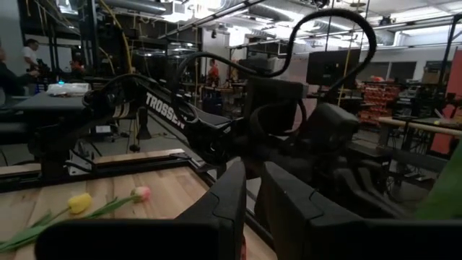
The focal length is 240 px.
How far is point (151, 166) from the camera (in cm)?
72.3
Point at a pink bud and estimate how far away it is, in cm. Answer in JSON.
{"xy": [141, 191], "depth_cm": 56.2}
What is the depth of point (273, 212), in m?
0.09
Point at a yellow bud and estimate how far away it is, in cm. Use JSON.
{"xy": [79, 202], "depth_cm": 48.6}
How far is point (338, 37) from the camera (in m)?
5.00
